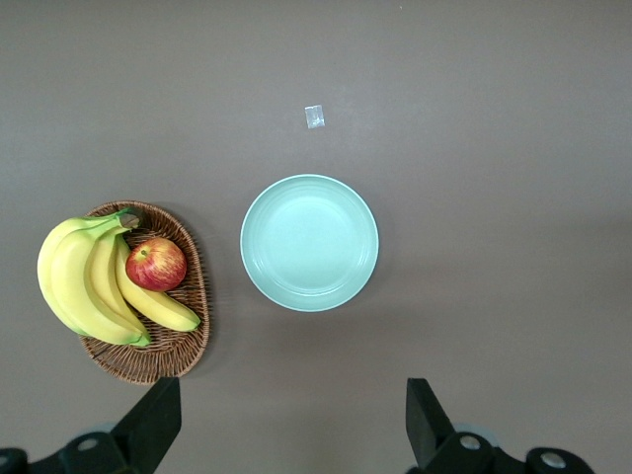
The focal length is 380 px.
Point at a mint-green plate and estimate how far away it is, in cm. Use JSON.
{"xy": [310, 242], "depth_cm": 56.5}
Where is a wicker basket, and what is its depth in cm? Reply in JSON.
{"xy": [172, 355], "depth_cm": 59.4}
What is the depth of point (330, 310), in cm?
58.4
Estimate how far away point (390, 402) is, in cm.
60.0
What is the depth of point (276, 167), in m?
0.558
